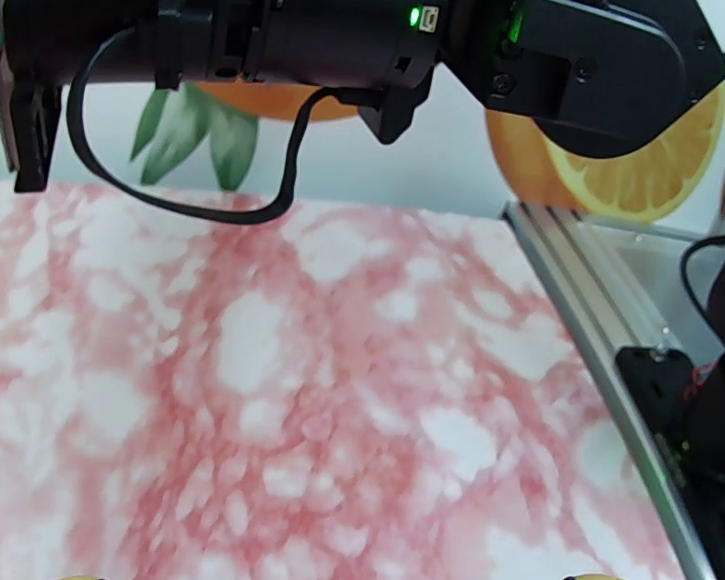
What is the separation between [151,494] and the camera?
261 millimetres

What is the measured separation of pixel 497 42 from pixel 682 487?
29.7 centimetres

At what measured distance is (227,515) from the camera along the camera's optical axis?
0.262m

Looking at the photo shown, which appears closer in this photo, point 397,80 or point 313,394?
point 397,80

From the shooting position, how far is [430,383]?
35.9cm

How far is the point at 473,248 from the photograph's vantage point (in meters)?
0.498

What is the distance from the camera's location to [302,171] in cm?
54.3

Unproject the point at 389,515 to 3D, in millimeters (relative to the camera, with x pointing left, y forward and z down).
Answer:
(-14, 280, 105)

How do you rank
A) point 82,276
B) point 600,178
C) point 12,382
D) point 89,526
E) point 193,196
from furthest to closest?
point 600,178, point 193,196, point 82,276, point 12,382, point 89,526

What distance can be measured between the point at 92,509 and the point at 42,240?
0.227 m

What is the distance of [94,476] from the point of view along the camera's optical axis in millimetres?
260

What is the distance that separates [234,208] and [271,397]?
19.9 centimetres

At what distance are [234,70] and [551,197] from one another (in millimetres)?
494

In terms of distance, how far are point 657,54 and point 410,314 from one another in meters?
0.291

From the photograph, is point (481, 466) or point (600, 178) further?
point (600, 178)

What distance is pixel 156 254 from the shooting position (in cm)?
40.7

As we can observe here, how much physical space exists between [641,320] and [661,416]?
122mm

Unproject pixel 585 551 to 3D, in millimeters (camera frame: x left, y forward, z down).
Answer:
(-114, 278, 130)

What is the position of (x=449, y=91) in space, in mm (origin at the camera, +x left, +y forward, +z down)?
(-76, 516, -171)

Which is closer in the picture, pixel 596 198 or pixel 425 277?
pixel 425 277

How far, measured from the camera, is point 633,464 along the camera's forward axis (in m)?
0.334

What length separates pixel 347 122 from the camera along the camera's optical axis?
52.3 centimetres

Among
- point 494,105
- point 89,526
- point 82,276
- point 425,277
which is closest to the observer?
point 494,105
